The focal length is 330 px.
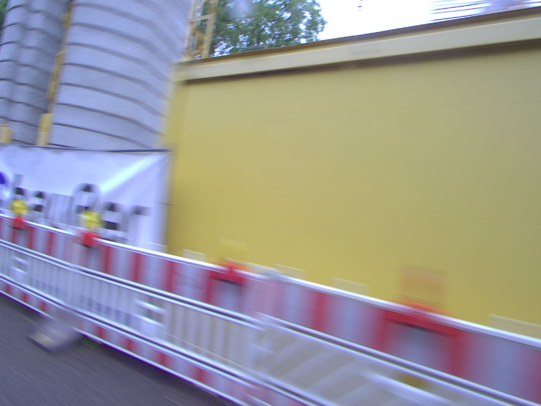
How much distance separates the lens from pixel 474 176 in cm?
211

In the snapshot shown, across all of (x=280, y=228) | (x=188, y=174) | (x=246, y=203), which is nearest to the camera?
(x=280, y=228)

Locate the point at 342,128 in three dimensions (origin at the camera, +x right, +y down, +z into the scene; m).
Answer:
(0.53, -0.54, 2.52)

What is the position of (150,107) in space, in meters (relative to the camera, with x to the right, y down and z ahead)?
(-1.86, -1.42, 5.15)

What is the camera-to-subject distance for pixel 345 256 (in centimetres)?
241

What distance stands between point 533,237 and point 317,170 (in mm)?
1369

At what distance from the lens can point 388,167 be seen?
92.6 inches

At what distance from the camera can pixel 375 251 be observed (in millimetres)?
2324

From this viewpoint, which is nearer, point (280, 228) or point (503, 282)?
point (503, 282)

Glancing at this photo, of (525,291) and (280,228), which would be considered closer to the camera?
(525,291)

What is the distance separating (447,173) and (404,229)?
0.43m

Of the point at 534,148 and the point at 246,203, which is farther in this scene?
the point at 246,203

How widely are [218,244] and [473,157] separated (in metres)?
2.01

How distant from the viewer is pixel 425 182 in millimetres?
2245

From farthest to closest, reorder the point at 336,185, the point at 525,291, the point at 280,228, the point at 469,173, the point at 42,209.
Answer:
the point at 42,209, the point at 280,228, the point at 336,185, the point at 469,173, the point at 525,291

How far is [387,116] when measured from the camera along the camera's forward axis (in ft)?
7.82

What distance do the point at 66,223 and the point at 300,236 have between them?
2.64m

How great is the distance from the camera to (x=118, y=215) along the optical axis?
316 cm

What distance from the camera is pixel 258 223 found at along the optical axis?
2781 mm

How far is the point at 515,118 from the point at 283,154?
1.51m

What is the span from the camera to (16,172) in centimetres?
413

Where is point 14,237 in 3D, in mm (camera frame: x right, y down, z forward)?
(-3042, 397, 3848)

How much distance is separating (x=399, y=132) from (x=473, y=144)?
0.44 m
